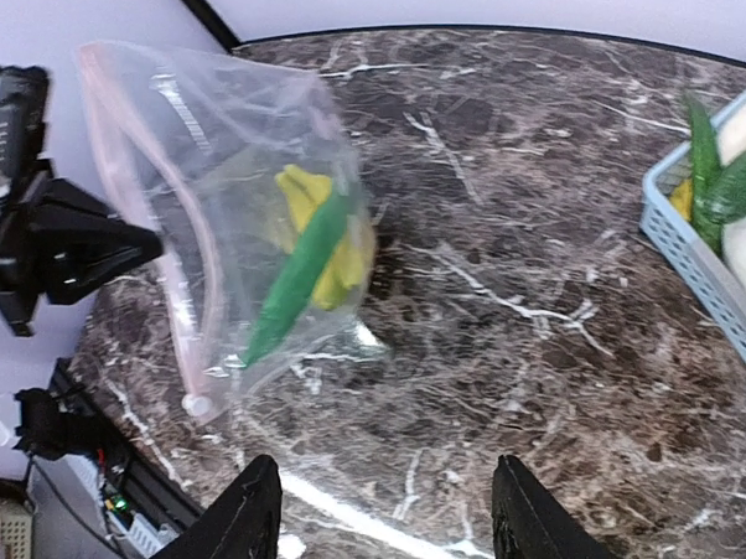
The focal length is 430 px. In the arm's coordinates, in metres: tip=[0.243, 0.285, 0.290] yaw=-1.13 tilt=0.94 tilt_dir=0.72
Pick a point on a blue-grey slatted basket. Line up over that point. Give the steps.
Blue-grey slatted basket: at (702, 255)
Spot straight below the gripper: (503, 452)
Offset right in the image ≈ 0.172 m
Offset up in the image ≈ 0.117 m
Image right, in the arm's axes = (cos(yaw), sin(yaw)) = (cos(-1.13), sin(-1.13)) = (0.427, -0.904)
Image up, in the arm's axes = (-sin(yaw), cos(yaw)) = (0.904, 0.427)
Move = offset right × image right + offset up × image up = 0.172 × (0.427, -0.904) + 0.117 × (0.904, 0.427) = (0.179, -0.106) m
New position = tip + move = (0.243, 0.285) + (0.179, -0.106) = (0.422, 0.179) m
Length of the move = √(0.179² + (-0.106)²) = 0.208 m
Already lined up (within 0.02 m)? 0.208 ≥ 0.02, so no
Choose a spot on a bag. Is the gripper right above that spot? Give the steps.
Bag: at (223, 212)
Spot straight below the gripper: (503, 452)
Offset right in the image ≈ -0.101 m
Offset up in the image ≈ 0.118 m
Image right, in the arm's axes = (cos(yaw), sin(yaw)) = (cos(-1.13), sin(-1.13)) = (0.427, -0.904)
Image up, in the arm's axes = (-sin(yaw), cos(yaw)) = (0.904, 0.427)
Move = offset right × image right + offset up × image up = -0.101 × (0.427, -0.904) + 0.118 × (0.904, 0.427) = (0.064, 0.142) m
New position = tip + move = (0.243, 0.285) + (0.064, 0.142) = (0.307, 0.427) m
Length of the move = √(0.064² + 0.142²) = 0.156 m
Lined up (within 0.02 m)? 0.156 ≥ 0.02, so no
